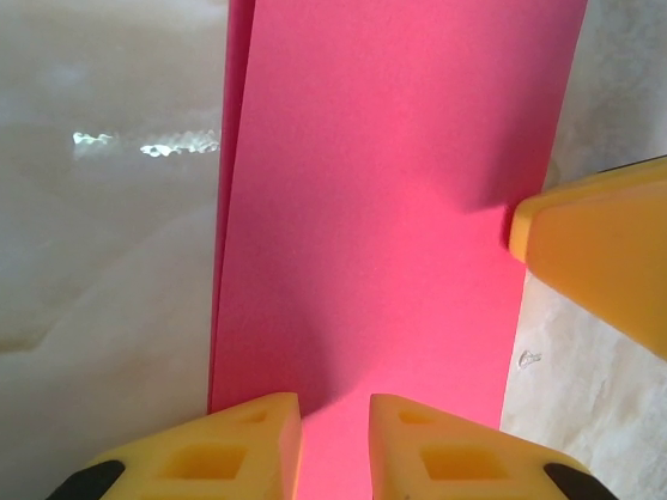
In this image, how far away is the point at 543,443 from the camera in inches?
6.84

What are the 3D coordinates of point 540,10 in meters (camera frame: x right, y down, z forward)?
(0.050, -0.058, 0.112)

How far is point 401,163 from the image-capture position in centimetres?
9.5

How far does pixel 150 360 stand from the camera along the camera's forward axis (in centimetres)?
7.3

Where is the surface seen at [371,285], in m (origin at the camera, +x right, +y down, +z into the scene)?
(0.008, 0.007, 0.098)

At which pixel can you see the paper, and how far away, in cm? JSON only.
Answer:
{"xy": [396, 168], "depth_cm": 9.5}

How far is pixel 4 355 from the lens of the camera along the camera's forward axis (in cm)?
6.0

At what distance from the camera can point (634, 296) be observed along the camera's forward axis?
0.078m

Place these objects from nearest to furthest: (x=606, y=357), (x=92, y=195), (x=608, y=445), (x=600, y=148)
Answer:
(x=92, y=195), (x=600, y=148), (x=606, y=357), (x=608, y=445)

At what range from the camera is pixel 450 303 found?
115mm

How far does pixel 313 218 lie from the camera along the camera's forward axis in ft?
0.279

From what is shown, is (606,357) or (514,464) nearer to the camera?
(514,464)

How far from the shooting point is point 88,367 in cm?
6.7

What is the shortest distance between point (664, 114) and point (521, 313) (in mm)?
103

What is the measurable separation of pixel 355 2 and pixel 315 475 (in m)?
0.093

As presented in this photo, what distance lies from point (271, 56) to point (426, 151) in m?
0.040

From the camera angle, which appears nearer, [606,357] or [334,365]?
[334,365]

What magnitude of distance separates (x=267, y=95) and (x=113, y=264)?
3.5cm
